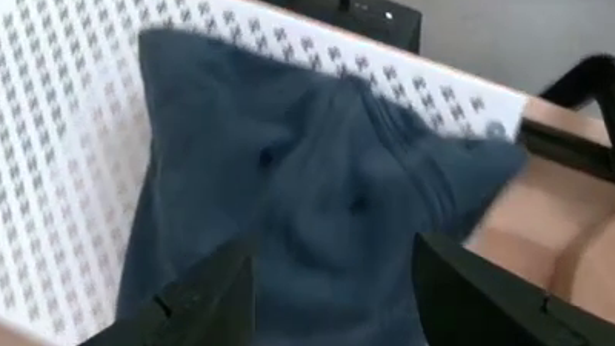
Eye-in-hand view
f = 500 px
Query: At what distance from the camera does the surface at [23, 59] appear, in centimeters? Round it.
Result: 28 cm.
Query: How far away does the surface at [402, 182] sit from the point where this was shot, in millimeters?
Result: 217 mm.
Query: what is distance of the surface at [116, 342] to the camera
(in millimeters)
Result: 60 mm.
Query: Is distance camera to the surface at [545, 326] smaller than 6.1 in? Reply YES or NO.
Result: YES.
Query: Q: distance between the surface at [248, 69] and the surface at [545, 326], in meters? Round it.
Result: 0.20 m.
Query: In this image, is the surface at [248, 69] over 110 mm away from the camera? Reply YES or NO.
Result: YES.
